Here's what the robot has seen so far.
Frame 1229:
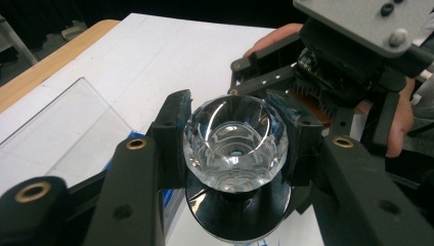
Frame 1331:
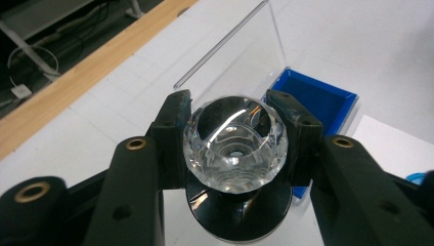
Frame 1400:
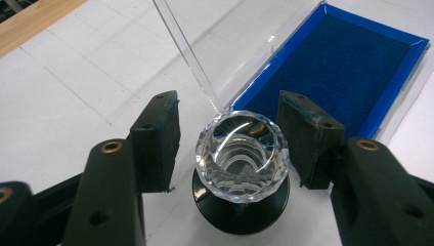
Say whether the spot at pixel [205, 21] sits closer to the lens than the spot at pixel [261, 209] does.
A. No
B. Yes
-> A
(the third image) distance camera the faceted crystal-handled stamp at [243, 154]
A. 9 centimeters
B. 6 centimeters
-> A
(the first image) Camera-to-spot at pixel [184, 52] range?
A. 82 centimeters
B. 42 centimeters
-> B
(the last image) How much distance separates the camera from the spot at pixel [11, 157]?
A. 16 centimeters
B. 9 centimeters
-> A
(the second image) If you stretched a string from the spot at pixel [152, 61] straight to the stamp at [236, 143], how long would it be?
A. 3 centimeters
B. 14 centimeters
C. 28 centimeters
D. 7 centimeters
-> C
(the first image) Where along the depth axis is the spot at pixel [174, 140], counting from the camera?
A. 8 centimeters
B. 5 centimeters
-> A
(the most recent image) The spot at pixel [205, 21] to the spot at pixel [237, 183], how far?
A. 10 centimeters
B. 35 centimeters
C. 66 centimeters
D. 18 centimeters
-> D
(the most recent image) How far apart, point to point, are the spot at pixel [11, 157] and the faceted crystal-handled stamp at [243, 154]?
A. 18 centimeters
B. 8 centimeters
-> A
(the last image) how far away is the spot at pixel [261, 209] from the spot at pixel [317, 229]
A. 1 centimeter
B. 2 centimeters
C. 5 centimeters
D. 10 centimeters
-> C
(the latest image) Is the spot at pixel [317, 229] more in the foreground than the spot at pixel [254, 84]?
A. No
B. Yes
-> B
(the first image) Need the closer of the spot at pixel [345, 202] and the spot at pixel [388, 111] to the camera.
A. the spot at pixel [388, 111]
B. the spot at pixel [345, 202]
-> B
